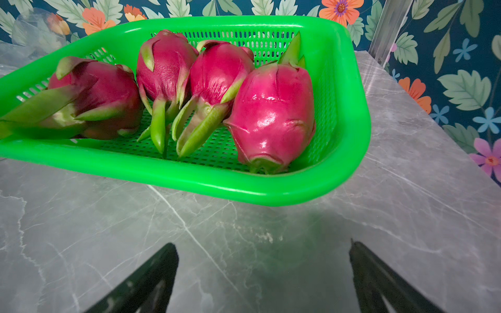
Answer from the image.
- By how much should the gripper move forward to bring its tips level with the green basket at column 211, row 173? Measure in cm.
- About 2.5cm
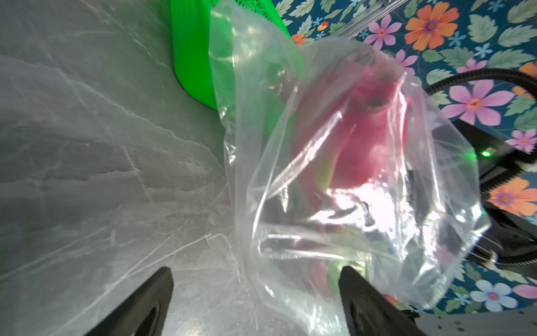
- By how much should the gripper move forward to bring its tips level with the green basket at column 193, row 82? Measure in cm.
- About 18.7cm
